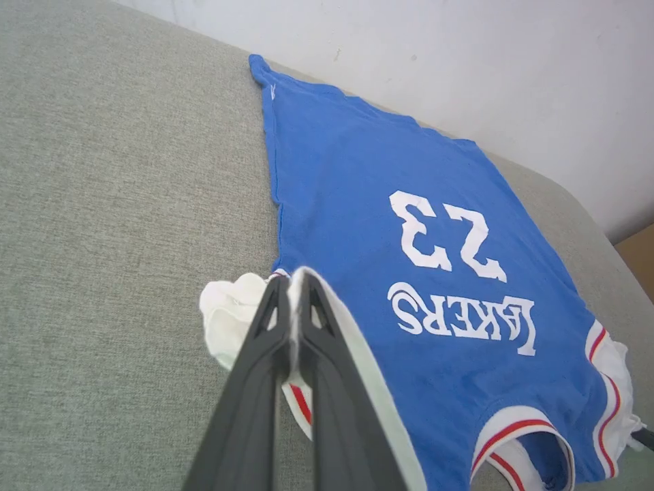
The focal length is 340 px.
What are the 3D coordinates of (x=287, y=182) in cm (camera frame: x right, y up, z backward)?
(-3.3, 5.1, -26.9)

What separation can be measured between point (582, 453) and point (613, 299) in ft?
0.834

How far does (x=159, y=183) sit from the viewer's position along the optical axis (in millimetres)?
222

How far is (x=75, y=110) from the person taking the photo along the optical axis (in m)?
0.227

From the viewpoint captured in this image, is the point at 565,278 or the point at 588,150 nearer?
the point at 565,278

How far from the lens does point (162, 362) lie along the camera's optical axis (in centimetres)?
17.7

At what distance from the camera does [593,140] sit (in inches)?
30.19

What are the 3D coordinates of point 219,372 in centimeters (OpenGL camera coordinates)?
(-6.1, -7.2, -18.8)

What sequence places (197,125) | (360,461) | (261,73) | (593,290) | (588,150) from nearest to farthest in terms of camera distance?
1. (360,461)
2. (197,125)
3. (261,73)
4. (593,290)
5. (588,150)

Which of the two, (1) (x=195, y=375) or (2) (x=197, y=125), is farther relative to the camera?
(2) (x=197, y=125)

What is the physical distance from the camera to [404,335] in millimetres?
246

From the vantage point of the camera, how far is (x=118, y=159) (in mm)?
218

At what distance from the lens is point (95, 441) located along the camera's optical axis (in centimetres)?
15.3

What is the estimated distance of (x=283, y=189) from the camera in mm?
263

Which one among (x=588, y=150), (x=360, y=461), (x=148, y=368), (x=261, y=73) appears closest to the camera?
(x=360, y=461)

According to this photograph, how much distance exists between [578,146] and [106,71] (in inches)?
36.15

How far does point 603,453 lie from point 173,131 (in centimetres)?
44.3

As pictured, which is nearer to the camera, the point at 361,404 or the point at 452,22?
the point at 361,404

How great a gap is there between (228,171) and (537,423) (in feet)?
0.942

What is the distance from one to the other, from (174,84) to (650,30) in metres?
0.791

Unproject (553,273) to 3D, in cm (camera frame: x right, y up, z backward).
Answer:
(25.0, -3.1, -38.5)

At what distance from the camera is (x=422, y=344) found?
24.8 cm

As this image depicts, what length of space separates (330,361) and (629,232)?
139.0 cm
